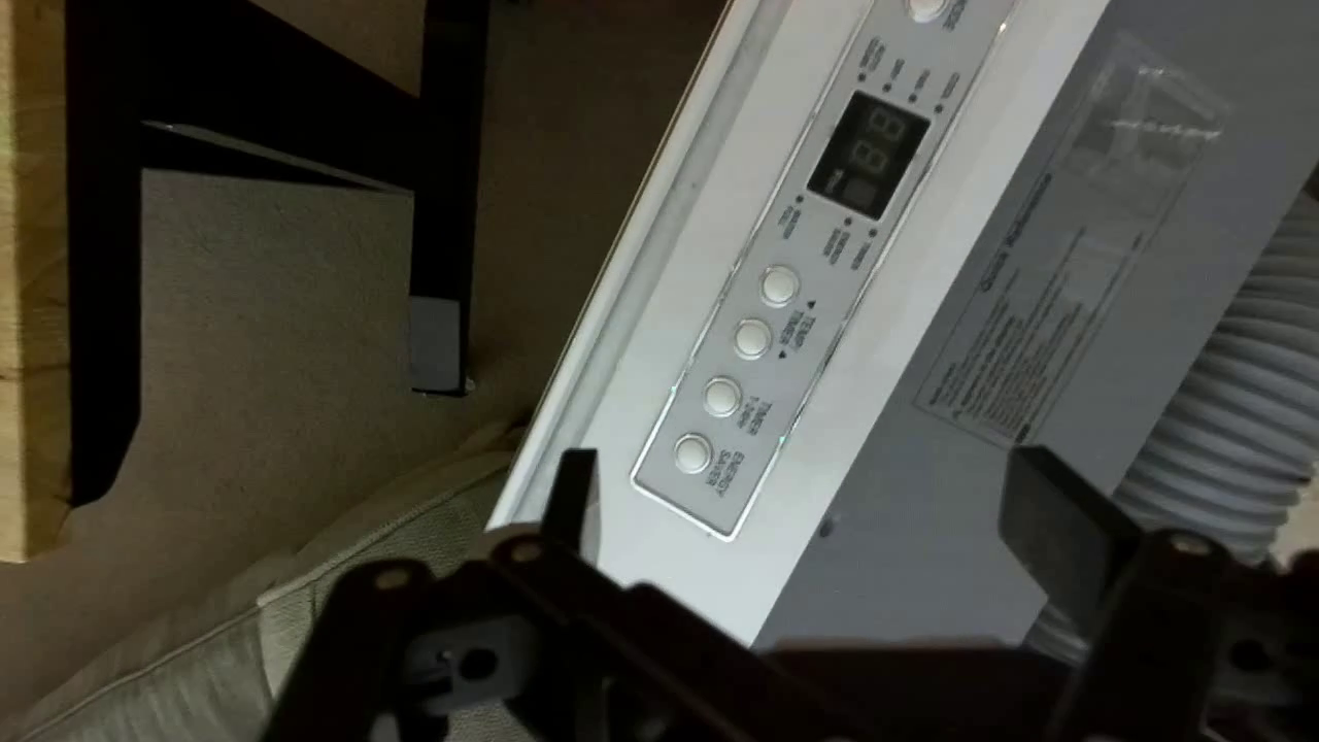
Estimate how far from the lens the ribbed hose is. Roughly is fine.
Approximately 320 millimeters

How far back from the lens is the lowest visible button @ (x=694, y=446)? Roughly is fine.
Approximately 299 millimeters

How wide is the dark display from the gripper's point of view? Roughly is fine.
Approximately 30 millimeters

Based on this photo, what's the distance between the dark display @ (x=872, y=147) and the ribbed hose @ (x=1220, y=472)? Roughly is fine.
Approximately 207 millimeters

